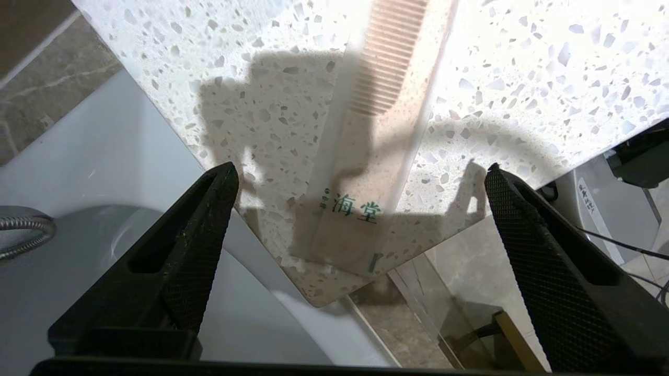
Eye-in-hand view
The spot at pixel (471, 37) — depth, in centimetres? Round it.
12cm
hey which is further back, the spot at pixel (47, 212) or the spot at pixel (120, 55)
the spot at pixel (47, 212)
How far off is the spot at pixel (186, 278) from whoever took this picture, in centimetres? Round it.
8cm
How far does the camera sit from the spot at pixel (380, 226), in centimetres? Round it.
15cm
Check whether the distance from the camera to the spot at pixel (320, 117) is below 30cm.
yes
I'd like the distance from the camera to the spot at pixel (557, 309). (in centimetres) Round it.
8cm
